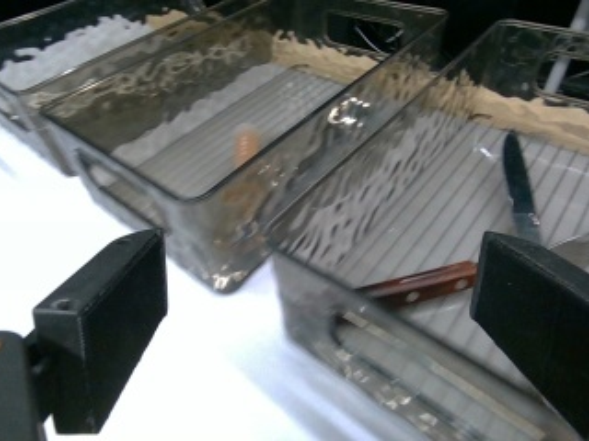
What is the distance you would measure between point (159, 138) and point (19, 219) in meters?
0.120

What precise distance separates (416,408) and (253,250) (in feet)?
0.377

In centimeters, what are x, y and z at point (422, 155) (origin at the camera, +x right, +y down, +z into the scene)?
(8.7, -4.5, 27.6)

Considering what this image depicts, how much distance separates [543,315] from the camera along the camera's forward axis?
77mm

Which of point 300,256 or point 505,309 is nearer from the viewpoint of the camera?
point 505,309

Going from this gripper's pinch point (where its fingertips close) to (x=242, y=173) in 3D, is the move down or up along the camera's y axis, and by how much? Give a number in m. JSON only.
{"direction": "up", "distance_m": 0.029}

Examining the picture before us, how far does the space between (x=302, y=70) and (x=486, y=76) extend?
0.177 meters

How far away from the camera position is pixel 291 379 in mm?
194

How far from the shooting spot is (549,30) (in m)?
0.275

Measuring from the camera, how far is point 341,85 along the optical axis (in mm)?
386

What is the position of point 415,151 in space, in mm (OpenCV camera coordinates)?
(77, -44, 260)

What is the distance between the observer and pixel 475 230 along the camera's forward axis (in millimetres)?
250

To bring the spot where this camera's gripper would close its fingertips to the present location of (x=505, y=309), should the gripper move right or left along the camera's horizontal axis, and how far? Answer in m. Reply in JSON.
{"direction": "right", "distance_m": 0.041}

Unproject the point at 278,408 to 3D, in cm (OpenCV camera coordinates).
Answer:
(-0.7, 8.7, 18.5)

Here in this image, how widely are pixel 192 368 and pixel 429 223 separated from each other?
0.165 metres

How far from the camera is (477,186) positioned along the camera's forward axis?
0.276 m

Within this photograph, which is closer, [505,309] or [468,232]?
[505,309]

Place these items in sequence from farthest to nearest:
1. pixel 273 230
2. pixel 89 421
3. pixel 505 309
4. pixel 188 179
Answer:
pixel 188 179, pixel 273 230, pixel 505 309, pixel 89 421

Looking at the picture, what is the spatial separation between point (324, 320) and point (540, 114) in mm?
251

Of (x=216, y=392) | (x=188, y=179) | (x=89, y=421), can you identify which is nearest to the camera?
(x=89, y=421)

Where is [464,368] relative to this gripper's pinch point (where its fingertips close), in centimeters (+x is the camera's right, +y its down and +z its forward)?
(4.6, 3.8, 0.9)

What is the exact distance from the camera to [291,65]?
41.6cm

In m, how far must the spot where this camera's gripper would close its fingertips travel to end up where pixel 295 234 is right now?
0.069

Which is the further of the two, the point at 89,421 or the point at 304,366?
the point at 304,366

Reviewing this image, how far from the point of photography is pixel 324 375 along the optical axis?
0.194 m

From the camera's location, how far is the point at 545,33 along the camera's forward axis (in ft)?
0.911

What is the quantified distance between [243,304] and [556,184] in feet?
0.724
